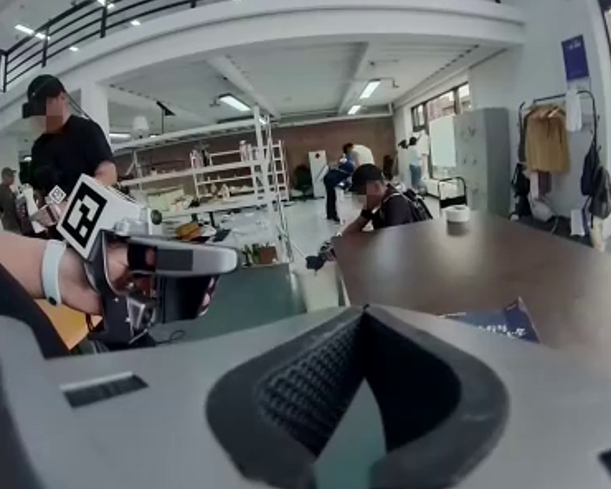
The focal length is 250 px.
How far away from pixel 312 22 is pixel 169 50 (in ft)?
5.15

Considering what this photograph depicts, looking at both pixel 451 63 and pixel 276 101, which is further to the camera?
pixel 276 101

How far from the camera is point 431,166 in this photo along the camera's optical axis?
4.91 metres

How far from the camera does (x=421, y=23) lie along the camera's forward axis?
179.0 cm

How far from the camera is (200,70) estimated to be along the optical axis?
3.21 m

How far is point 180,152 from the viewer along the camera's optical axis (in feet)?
15.10

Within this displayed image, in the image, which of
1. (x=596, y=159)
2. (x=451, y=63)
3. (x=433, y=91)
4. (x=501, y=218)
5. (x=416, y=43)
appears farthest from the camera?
(x=433, y=91)

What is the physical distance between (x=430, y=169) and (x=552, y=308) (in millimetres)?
5431

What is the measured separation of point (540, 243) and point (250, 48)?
294.4cm

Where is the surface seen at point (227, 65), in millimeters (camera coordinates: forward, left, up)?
(2836, 1180, 2314)

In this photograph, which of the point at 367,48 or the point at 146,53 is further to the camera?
the point at 367,48

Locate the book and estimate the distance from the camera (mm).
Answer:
[499,319], 385 mm

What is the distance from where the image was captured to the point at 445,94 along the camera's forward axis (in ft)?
13.40

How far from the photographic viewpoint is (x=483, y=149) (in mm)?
2711

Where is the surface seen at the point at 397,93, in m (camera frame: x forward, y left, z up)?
(4.338, -1.845, 3.157)

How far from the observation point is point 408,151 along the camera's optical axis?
4548 millimetres

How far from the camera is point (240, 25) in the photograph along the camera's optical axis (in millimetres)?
1956

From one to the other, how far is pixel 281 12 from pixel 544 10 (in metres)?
3.05
